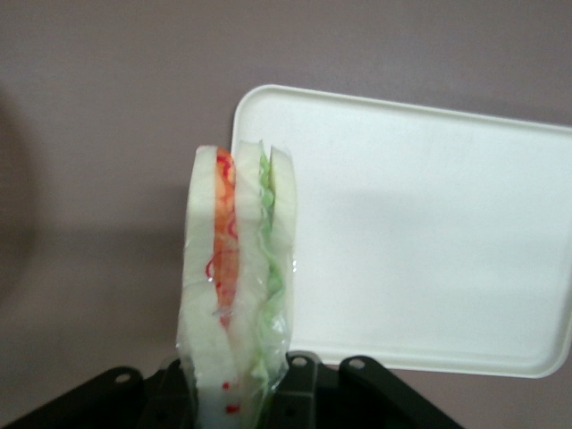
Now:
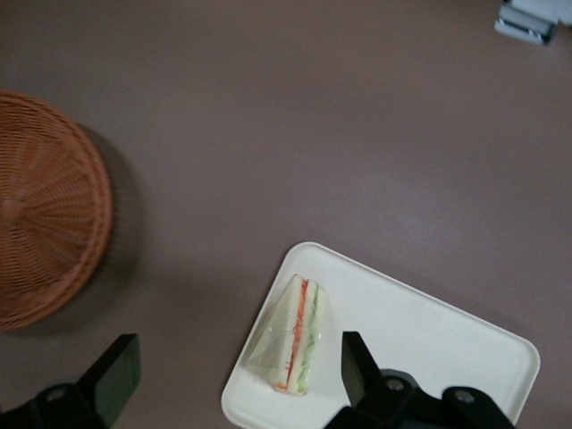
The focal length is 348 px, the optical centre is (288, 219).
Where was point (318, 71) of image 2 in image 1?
out of view
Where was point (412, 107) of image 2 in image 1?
out of view
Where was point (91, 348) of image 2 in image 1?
[24, 322]
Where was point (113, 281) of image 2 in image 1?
[14, 229]
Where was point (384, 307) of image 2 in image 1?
[392, 147]
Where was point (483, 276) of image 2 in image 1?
[516, 63]
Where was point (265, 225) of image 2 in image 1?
[193, 83]
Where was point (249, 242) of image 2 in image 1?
[179, 115]
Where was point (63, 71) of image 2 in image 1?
out of view
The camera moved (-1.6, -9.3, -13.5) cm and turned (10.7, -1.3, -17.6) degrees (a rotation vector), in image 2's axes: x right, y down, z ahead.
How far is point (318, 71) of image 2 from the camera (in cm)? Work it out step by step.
In image 1: out of view, so can't triangulate
Depth ≈ 48.4 cm
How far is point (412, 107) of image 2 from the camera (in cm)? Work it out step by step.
In image 1: out of view, so can't triangulate
Depth ≈ 48.5 cm
